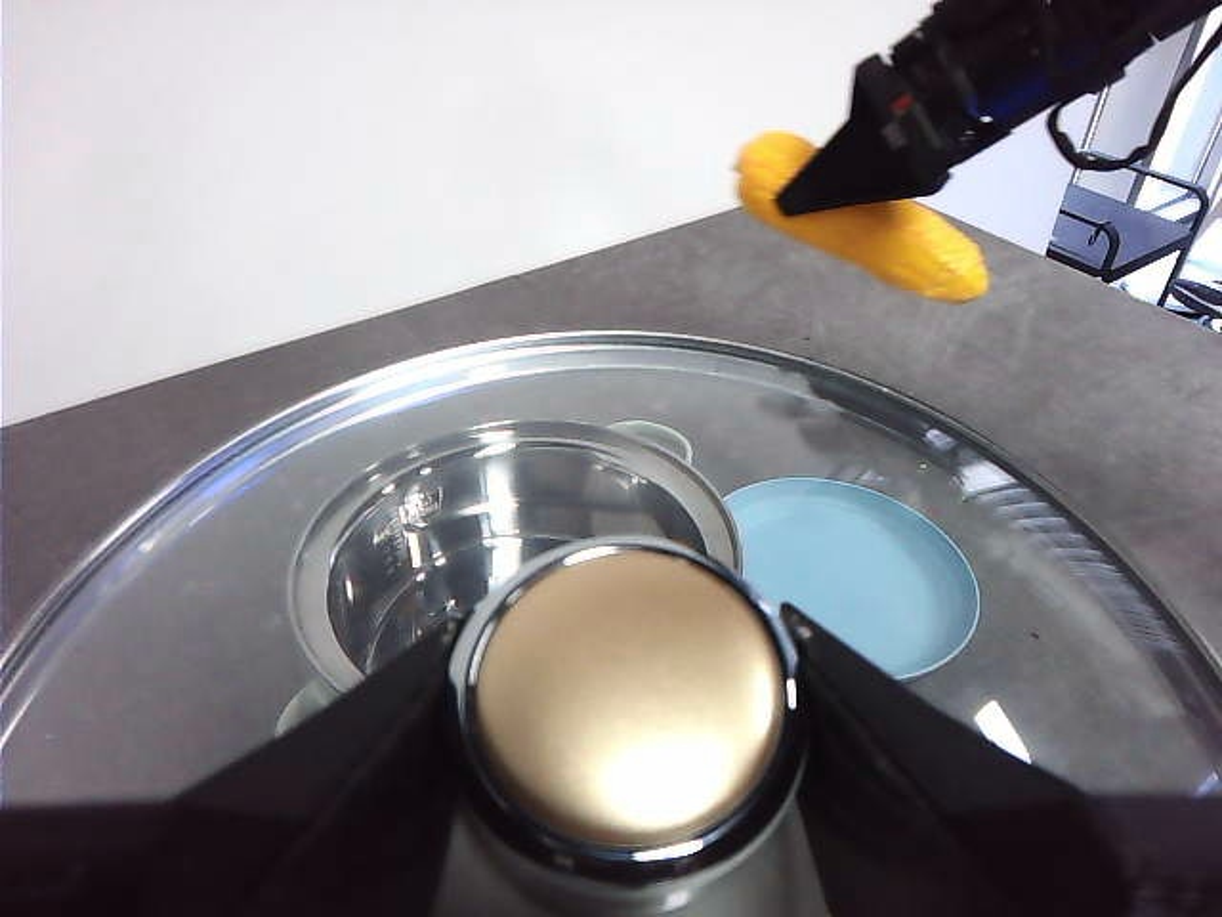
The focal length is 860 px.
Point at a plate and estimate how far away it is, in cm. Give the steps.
Position in the image: (850, 575)
Edge pixels: (734, 491), (972, 633)
Size in pixels = √((972 − 734)² + (633 − 491)²) = 277 px
True size ≈ 19.5 cm
Distance from the camera = focal length × true size ÷ size in pixels = 860 × 19.5 ÷ 277 = 60.5 cm
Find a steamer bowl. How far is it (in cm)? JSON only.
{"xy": [499, 518], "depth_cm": 49.5}
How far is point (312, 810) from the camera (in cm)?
7.7
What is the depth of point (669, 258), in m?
1.030
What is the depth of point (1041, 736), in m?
0.537
